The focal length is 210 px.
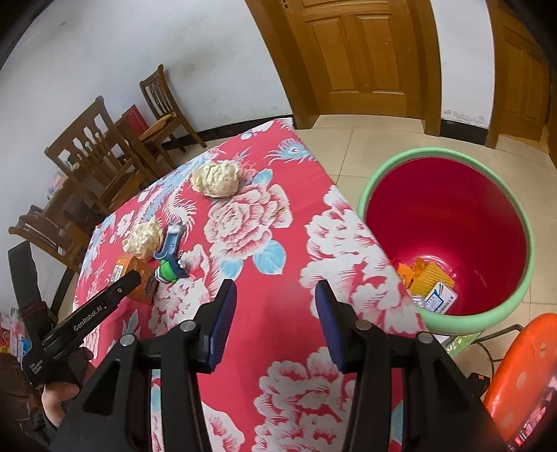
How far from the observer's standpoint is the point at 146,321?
0.682 feet

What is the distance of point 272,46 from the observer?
924mm

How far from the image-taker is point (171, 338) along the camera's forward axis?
0.065 meters

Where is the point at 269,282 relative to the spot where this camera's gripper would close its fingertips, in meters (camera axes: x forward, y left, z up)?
(0.060, 0.007, -0.011)

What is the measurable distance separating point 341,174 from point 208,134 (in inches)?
54.95

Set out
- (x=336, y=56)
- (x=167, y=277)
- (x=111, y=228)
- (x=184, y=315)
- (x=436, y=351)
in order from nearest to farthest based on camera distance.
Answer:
(x=436, y=351) → (x=184, y=315) → (x=167, y=277) → (x=111, y=228) → (x=336, y=56)

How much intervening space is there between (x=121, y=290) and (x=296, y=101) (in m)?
1.435

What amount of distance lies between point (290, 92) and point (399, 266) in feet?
4.143

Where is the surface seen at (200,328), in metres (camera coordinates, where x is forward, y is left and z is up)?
(0.075, 0.030, -0.039)

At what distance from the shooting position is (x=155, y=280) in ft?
0.753

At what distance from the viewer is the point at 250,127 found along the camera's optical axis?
1587mm

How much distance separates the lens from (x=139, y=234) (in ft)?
0.831

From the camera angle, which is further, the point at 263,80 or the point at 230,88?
the point at 230,88

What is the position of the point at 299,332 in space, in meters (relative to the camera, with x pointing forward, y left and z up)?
(0.154, -0.018, -0.080)

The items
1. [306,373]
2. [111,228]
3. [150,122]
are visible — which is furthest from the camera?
[150,122]

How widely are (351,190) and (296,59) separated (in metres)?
0.962

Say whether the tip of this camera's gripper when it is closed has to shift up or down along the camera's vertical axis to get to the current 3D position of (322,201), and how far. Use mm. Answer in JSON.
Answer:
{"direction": "up", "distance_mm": 67}

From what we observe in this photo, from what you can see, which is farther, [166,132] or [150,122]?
[150,122]

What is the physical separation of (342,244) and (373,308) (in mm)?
65

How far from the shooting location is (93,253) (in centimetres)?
37.2

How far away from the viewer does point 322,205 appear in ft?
0.728

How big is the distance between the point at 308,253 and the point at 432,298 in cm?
28.7

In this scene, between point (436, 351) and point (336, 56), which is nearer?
point (436, 351)

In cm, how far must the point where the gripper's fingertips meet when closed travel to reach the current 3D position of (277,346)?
6.1

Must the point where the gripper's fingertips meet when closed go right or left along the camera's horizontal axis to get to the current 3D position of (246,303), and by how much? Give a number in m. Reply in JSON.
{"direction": "left", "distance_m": 0.029}

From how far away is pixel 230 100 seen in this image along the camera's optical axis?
1415 mm

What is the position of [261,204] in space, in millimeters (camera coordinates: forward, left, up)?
(254, 18, 31)
